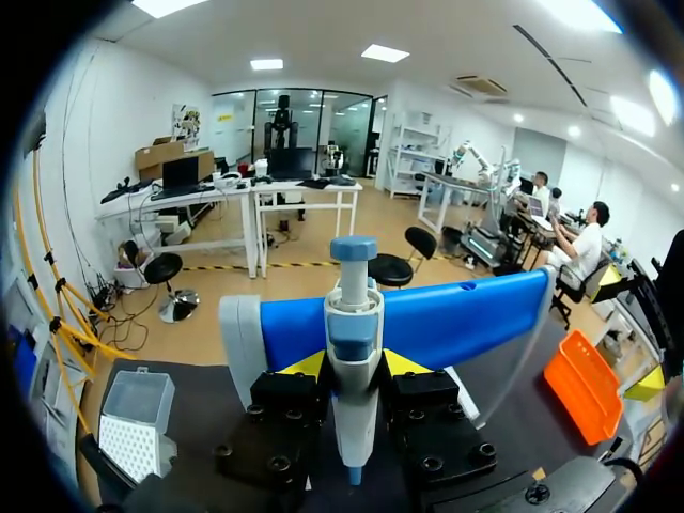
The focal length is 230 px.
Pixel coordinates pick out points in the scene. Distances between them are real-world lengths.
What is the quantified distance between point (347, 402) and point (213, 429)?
0.970 feet

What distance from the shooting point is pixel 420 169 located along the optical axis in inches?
164.26

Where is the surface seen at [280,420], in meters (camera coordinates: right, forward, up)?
(-0.025, 0.064, -0.054)

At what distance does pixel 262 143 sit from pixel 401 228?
4.03m

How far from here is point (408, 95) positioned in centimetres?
348.9

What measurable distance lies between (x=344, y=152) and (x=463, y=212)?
10.436 feet

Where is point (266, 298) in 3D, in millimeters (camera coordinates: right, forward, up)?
(-634, 1584, -235)

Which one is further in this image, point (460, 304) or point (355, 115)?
point (355, 115)

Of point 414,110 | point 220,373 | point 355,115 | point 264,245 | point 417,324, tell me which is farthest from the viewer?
point 355,115

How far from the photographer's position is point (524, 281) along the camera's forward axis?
0.16 metres

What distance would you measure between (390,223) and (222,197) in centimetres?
227.4

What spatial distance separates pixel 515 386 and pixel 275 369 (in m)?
0.47

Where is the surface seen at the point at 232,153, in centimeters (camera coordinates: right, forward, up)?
(-294.3, 448.9, 278.4)

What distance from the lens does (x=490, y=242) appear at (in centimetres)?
218.9

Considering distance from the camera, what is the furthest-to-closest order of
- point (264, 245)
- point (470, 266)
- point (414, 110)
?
point (414, 110) > point (470, 266) > point (264, 245)

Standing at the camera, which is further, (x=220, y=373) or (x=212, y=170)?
(x=212, y=170)

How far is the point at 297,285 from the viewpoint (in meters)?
1.74

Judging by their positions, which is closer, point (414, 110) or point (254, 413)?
point (254, 413)

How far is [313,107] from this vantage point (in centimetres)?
434.2

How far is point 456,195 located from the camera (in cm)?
441.0

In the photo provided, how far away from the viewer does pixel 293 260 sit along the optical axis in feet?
6.74

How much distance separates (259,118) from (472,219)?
5.17m

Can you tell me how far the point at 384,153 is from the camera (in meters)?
4.30
